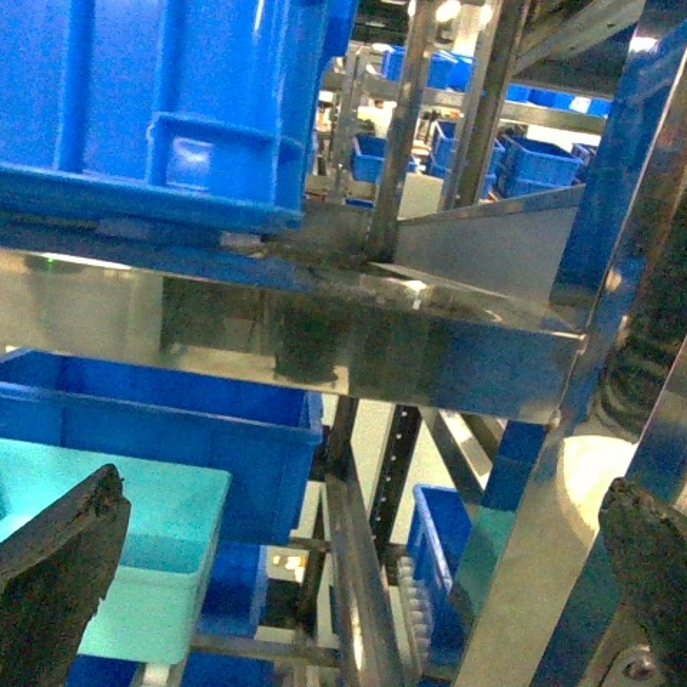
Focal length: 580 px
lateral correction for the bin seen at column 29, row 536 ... Left
